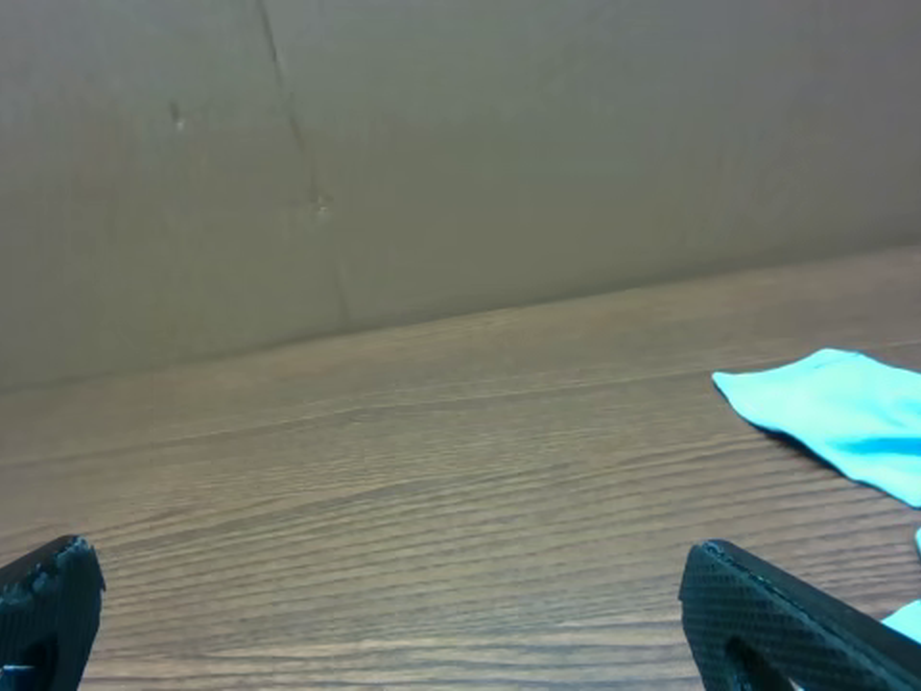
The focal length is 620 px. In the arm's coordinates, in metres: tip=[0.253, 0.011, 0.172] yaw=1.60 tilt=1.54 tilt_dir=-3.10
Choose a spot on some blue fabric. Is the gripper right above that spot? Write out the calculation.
Blue fabric: pixel (908, 430)
Going straight down, the gripper lands: below the image
Offset right in the image: about 0.250 m
Offset up in the image: about 0.213 m
Image right, in the arm's axes = (cos(yaw), sin(yaw)) = (cos(1.60), sin(1.60)) = (-0.029, 1.000)
Image up, in the arm's axes = (-sin(yaw), cos(yaw)) = (-1.000, -0.029)
Move = offset right * image right + offset up * image up = 0.250 * (-0.029, 1.000) + 0.213 * (-1.000, -0.029) = (-0.220, 0.244) m
Target = tip + move = (0.253, 0.011) + (-0.220, 0.244) = (0.033, 0.255) m
Length of the move = sqrt((-0.220)^2 + 0.244^2) = 0.329 m
Lined up (within 0.02 m)? 0.329 >= 0.02, so no
